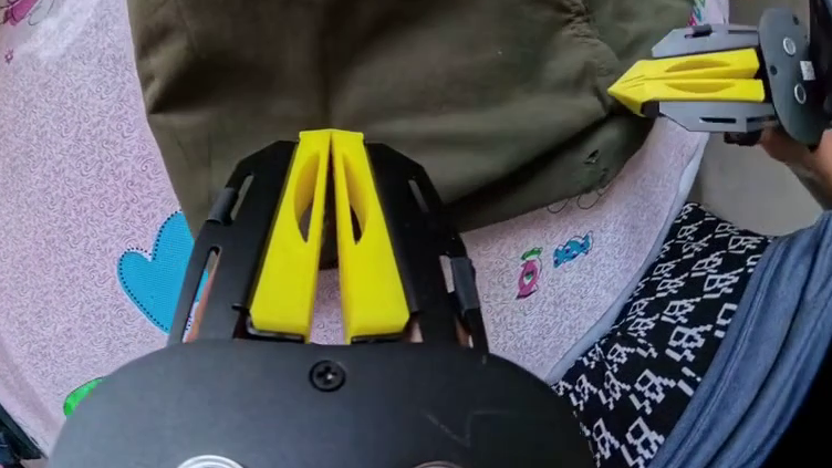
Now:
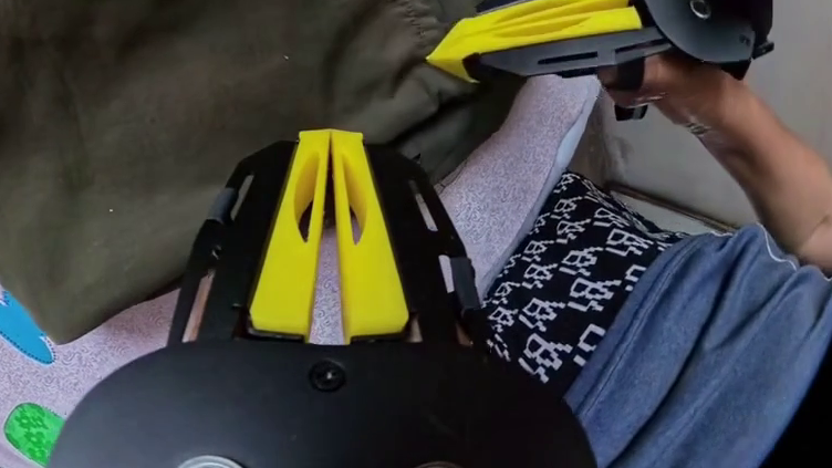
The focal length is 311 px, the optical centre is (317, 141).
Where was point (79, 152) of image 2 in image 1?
[320, 102]
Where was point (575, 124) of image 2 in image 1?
[692, 160]
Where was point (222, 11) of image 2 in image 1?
[453, 11]
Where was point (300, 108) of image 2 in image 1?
[508, 96]
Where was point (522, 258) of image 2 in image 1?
[651, 279]
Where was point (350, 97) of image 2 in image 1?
[544, 93]
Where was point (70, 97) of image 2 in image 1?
[322, 53]
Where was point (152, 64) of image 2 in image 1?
[398, 41]
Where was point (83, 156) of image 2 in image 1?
[323, 107]
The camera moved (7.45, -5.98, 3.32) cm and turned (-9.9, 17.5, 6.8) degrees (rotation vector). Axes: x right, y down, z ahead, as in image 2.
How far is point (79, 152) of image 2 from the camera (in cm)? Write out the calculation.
Match in image 1: (320, 102)
Lens distortion: too large to triangulate
Depth by eye ≈ 14.6 cm
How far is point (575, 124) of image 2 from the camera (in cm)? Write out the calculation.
Match in image 1: (692, 160)
Lens distortion: too large to triangulate
Depth by eye ≈ 31.2 cm
